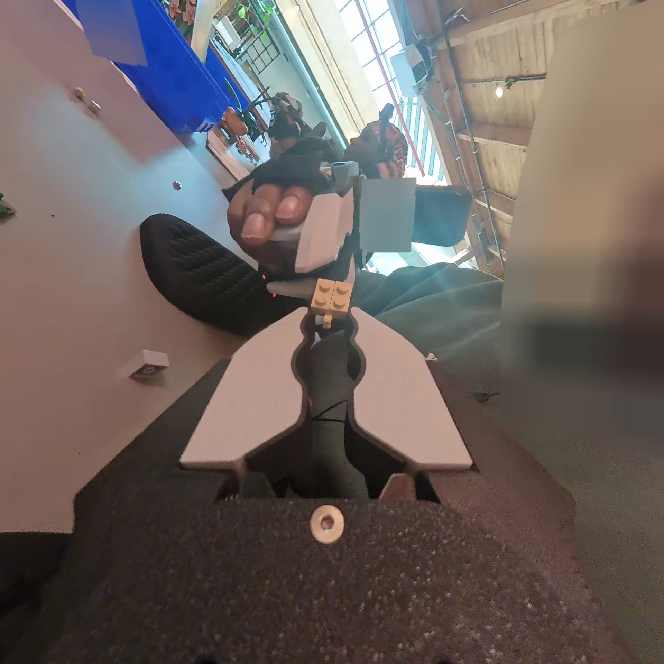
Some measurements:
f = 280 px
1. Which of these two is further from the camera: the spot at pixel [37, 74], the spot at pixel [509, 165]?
spot at pixel [509, 165]
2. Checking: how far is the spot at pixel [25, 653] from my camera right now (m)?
0.038
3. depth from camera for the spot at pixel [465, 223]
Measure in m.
0.216
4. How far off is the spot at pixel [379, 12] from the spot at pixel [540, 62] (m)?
2.607
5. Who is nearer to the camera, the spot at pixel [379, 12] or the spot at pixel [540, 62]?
spot at pixel [540, 62]
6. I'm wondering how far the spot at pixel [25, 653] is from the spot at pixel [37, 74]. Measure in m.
0.419
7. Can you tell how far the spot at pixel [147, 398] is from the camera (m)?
0.175
